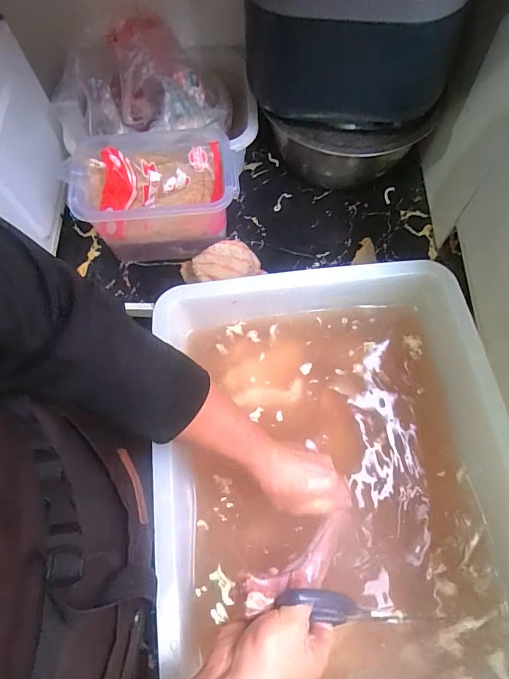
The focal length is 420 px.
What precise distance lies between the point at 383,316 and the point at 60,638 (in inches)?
18.77

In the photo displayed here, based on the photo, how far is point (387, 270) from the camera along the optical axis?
1.711 ft

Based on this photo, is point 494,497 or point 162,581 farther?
point 494,497

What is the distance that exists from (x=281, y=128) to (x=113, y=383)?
44.1 cm

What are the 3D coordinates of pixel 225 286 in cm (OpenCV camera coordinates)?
(-3.6, -6.6, 52.6)

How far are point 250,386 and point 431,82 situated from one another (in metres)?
0.42

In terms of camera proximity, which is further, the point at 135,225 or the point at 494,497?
the point at 135,225

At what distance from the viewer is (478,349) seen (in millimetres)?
512

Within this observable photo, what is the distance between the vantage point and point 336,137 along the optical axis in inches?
23.11

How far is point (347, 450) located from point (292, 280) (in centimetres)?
22.2

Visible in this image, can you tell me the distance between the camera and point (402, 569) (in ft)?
1.52

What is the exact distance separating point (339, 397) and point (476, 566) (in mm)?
238

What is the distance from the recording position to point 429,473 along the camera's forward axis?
0.51m

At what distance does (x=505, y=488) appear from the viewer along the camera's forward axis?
0.48 meters

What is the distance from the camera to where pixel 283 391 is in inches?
21.76

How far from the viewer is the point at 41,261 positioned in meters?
0.28

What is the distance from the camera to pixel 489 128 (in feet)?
1.66

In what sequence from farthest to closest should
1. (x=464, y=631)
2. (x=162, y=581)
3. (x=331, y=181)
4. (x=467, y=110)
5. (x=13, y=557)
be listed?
1. (x=331, y=181)
2. (x=467, y=110)
3. (x=464, y=631)
4. (x=162, y=581)
5. (x=13, y=557)

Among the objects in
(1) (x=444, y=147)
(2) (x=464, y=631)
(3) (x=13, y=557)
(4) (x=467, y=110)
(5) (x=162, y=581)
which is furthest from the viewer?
(1) (x=444, y=147)

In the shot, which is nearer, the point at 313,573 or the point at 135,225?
the point at 313,573

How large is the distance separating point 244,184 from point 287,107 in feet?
0.61

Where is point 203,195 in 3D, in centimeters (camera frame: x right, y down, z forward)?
(-7.4, -21.0, 61.7)

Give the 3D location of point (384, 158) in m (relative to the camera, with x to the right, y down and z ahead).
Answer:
(0.193, -0.269, 0.627)
